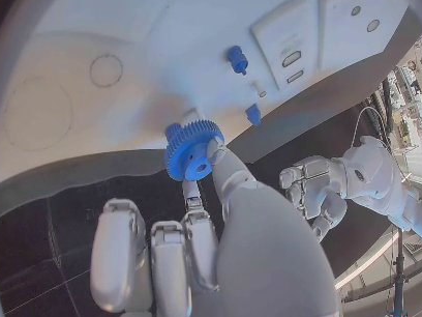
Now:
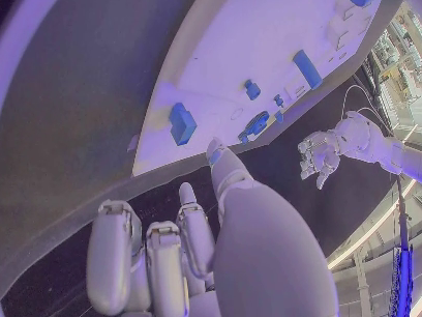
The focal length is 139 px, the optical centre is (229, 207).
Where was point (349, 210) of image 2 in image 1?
[335, 254]
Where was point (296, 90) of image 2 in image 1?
[284, 56]
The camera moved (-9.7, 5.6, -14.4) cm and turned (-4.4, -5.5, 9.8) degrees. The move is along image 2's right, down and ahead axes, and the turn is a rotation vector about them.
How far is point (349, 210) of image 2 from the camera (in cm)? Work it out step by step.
In image 1: (335, 254)
Lens distortion: too large to triangulate
Estimated depth ≈ 101.3 cm
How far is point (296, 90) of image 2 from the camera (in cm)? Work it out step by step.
In image 1: (284, 56)
Lens distortion: too large to triangulate
Estimated depth ≈ 23.4 cm
